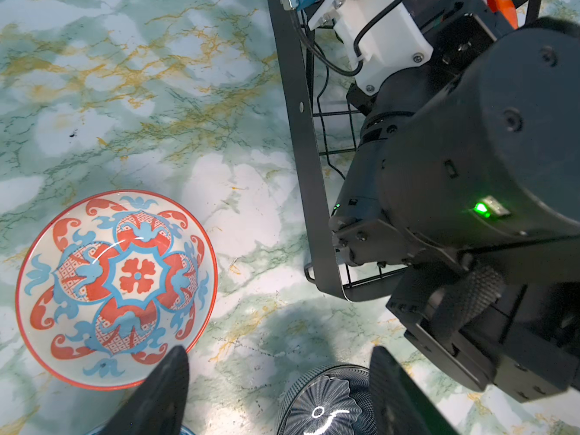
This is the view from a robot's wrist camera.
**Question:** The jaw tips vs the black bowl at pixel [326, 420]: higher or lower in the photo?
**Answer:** higher

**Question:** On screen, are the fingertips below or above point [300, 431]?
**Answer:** above

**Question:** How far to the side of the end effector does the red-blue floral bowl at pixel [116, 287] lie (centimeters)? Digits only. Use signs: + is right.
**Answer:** -12.9

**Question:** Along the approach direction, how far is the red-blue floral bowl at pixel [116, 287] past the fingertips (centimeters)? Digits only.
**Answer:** 12.1

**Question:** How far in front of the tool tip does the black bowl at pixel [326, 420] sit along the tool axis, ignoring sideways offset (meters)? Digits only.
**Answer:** 0.090

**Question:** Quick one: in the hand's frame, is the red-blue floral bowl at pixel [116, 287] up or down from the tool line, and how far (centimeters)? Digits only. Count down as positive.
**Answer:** 8.2

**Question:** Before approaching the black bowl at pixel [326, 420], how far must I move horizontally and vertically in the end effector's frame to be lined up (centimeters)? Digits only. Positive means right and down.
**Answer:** [4.9, 20.6]

